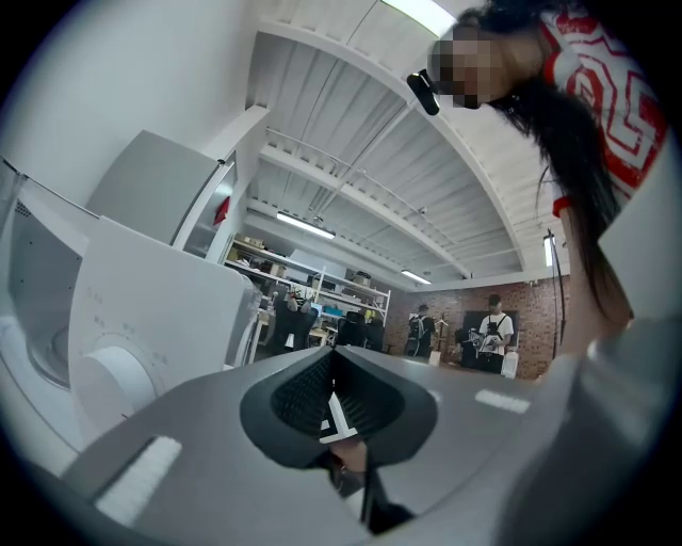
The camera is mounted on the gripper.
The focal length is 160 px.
Operator: Estimate depth: the spot at pixel [341, 164].
Robot: approx. 1.93 meters
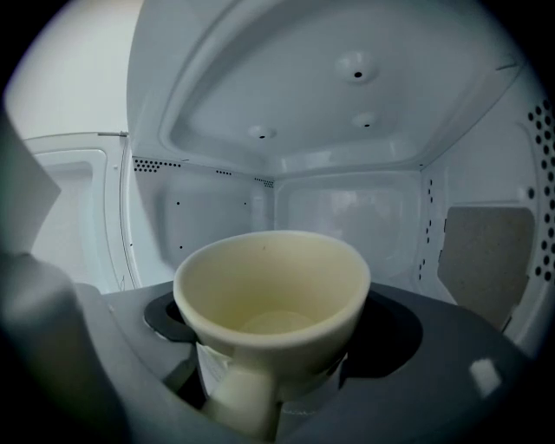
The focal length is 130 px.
Operator: Estimate depth: the spot at pixel [272, 166].
Robot: approx. 0.55 meters
